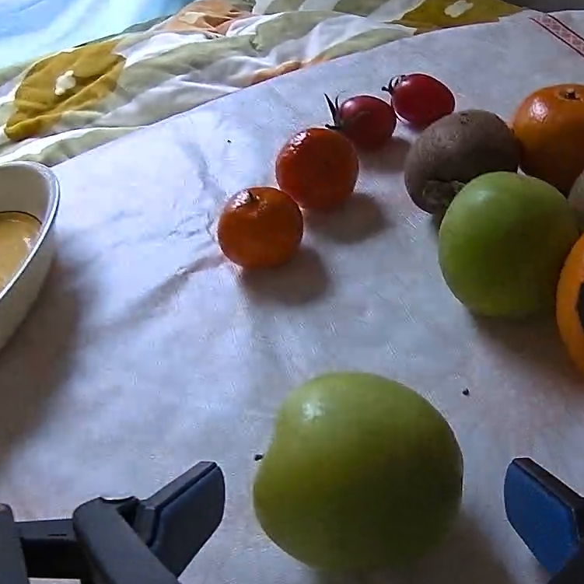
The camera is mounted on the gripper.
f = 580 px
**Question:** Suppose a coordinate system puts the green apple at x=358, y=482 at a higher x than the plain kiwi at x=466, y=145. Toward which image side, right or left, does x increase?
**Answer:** left

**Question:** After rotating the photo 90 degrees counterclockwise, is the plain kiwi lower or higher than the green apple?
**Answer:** higher

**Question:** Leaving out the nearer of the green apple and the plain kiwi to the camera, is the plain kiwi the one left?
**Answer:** yes

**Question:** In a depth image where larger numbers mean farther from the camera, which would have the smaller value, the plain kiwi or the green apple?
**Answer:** the green apple

